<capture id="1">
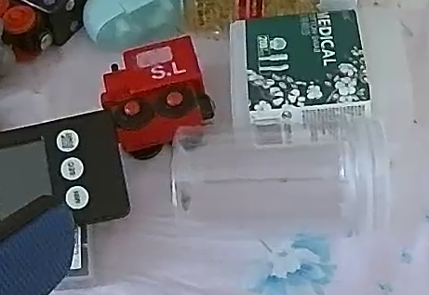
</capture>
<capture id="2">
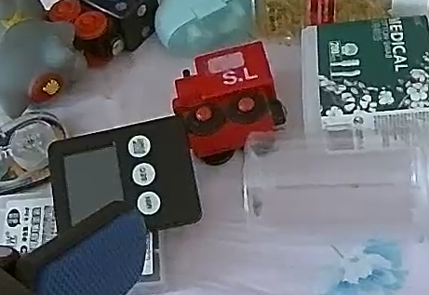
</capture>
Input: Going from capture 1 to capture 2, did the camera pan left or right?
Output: left
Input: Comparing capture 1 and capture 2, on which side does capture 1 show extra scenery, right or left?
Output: right
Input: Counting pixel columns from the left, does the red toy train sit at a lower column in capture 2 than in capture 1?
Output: no
